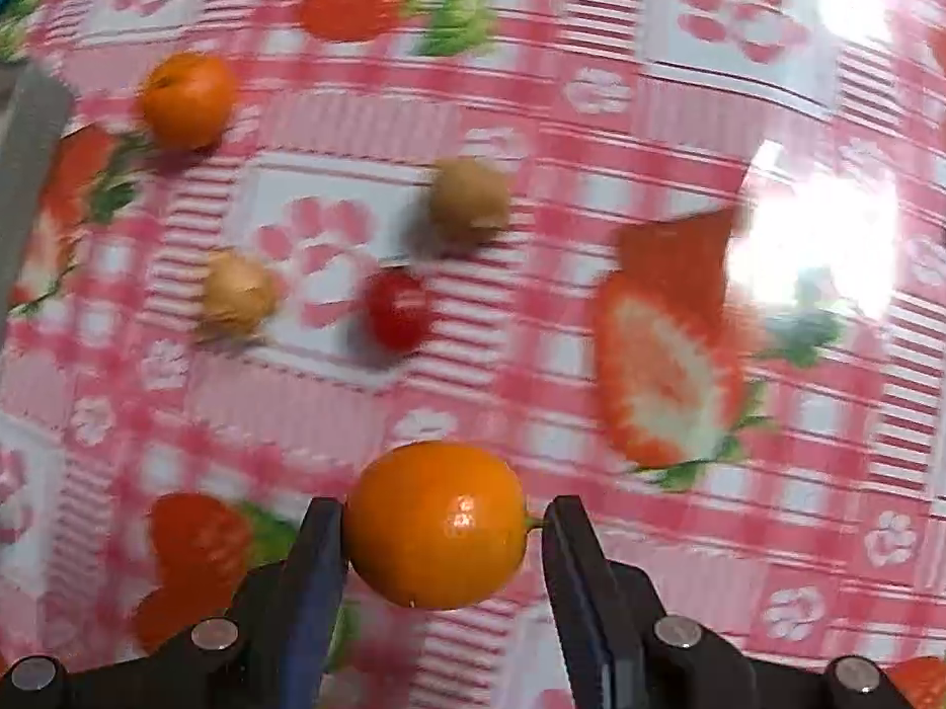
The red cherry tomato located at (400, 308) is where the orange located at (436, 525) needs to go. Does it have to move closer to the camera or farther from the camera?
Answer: farther
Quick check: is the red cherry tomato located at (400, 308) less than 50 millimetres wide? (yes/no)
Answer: yes
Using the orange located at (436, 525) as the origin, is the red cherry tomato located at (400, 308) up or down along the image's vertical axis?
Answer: up
